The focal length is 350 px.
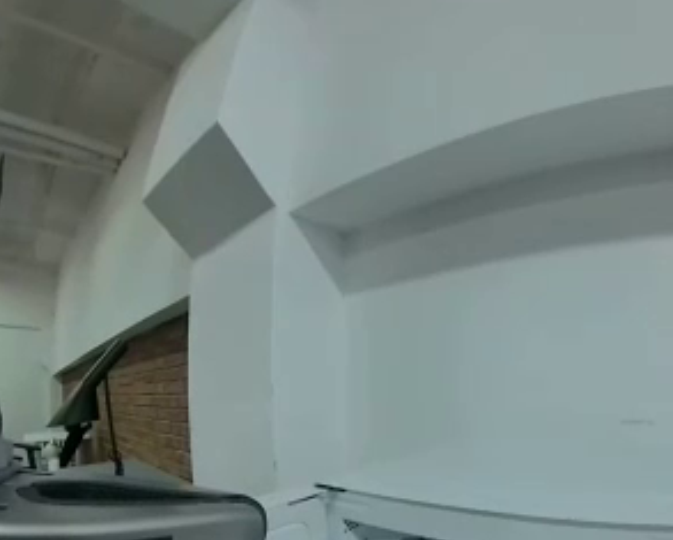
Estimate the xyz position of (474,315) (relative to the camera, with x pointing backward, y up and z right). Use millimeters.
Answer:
(-568, -74, 236)

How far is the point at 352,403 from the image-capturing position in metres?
0.709

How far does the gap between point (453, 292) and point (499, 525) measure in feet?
1.530

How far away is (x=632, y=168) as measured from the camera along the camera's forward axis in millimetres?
441

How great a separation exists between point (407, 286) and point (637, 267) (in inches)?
16.40

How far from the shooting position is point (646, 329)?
366mm

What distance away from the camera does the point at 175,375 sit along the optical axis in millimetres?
1393

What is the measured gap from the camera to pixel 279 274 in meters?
0.700

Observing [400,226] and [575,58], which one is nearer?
[575,58]

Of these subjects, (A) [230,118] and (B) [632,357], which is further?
(A) [230,118]

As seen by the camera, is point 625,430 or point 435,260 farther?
point 435,260

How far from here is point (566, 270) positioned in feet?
1.567

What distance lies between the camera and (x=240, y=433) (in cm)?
67.3

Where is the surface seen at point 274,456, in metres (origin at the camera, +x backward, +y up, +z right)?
(-0.583, -0.327, -0.127)

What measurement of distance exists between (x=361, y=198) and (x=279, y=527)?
582mm

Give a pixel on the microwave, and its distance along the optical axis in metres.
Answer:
[621,520], 0.126 metres

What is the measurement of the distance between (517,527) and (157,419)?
170.5 cm

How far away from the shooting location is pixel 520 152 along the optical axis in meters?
0.515
